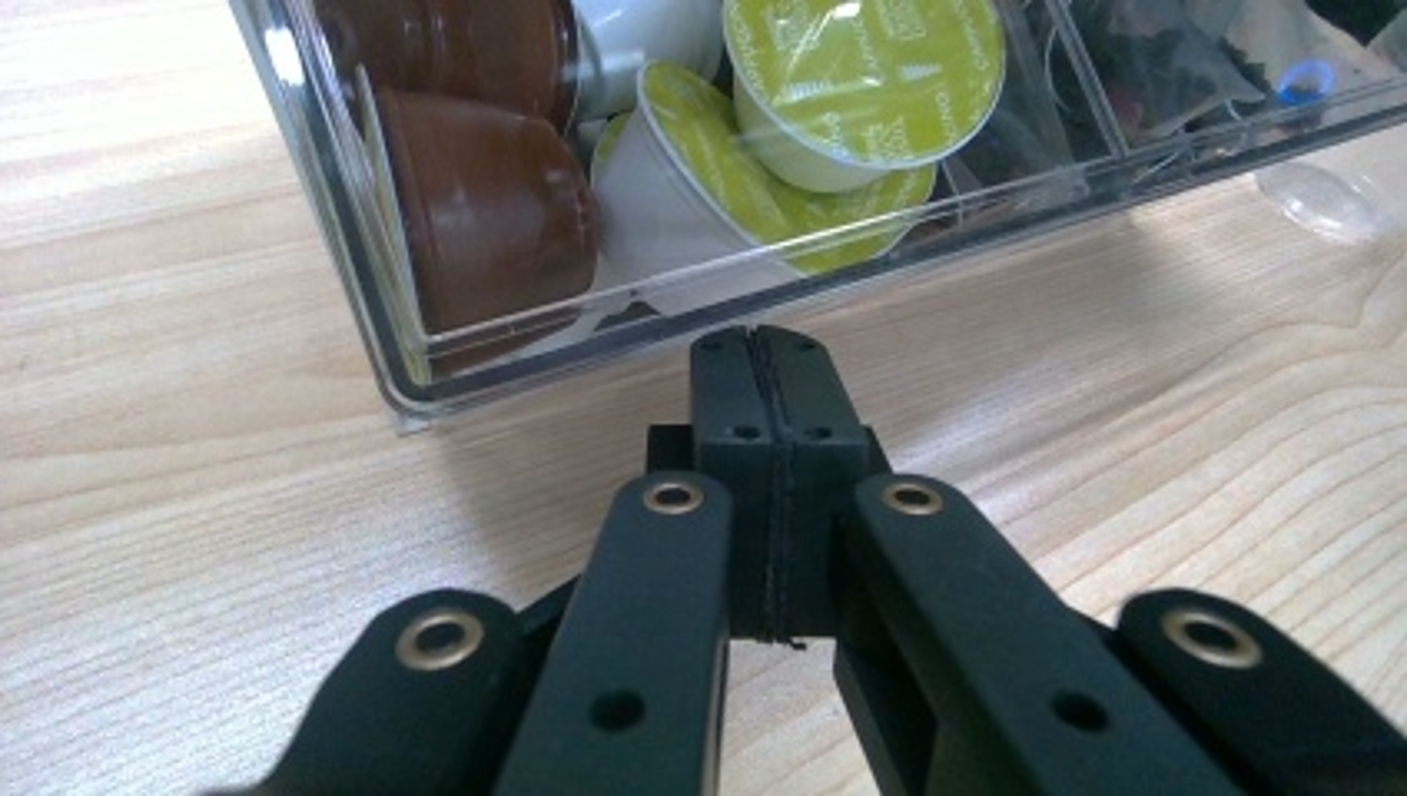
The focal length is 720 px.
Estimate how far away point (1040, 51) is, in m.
0.175
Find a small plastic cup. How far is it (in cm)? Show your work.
Pixel: (867, 74)
Edges: (735, 96), (997, 96)
Size in the image = 997 - 735 = 262 px
True size ≈ 4.9 cm
Depth = focal length * true size / size in the image = 720 * 4.9 / 262 = 13.5 cm
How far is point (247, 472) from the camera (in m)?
0.166
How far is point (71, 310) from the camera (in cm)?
18.1
